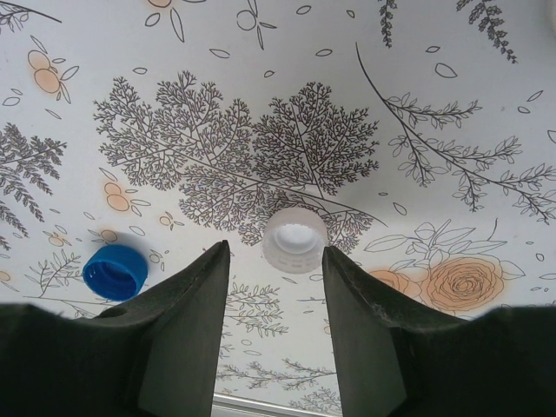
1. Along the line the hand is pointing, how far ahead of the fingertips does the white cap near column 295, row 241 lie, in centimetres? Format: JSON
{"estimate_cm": 1.1}
